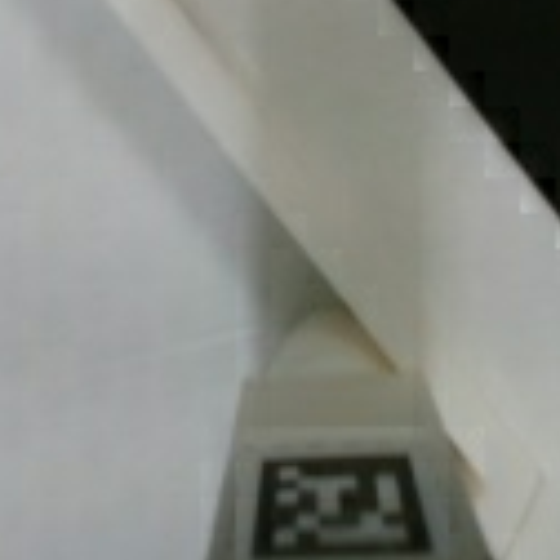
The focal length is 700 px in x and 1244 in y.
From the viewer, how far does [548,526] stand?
11.6cm

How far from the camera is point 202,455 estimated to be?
0.481ft

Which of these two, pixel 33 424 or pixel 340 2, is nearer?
pixel 340 2

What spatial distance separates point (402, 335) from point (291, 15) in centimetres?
3.4

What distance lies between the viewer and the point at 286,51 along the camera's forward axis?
11.3 cm

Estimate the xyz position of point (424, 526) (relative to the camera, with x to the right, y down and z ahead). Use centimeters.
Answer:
(1.6, 1.5, 7.7)

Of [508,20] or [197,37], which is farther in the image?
[508,20]

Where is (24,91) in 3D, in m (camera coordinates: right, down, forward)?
(-0.050, -0.021, 0.143)

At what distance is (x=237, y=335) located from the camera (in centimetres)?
14.3

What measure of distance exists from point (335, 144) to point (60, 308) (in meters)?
0.07

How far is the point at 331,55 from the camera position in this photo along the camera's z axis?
112 millimetres

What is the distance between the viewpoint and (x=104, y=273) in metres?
0.14

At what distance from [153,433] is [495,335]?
7.1cm

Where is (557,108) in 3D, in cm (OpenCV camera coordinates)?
(5.4, -1.9, 13.5)

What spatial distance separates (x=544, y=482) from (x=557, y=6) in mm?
53

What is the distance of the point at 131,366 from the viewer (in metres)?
0.15

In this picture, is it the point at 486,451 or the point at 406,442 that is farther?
the point at 486,451

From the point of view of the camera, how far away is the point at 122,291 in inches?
5.71

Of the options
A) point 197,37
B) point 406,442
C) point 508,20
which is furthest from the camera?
point 508,20

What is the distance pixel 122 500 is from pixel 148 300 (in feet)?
0.08

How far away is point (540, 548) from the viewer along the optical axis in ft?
0.38

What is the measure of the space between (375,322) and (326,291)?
0.084ft

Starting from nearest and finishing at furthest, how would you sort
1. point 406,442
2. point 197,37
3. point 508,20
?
point 406,442, point 197,37, point 508,20
